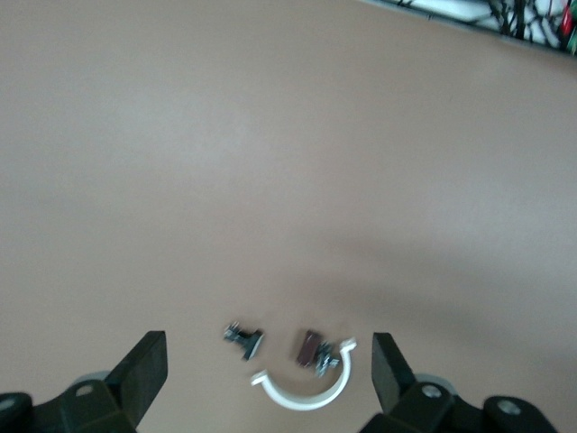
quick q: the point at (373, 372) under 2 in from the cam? no
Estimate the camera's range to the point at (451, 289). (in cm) about 62.7 cm
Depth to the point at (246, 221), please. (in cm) about 62.5 cm
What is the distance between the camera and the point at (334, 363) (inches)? about 24.9 in
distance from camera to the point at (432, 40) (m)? about 0.587 m
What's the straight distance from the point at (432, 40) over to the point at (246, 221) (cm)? about 44.4 cm
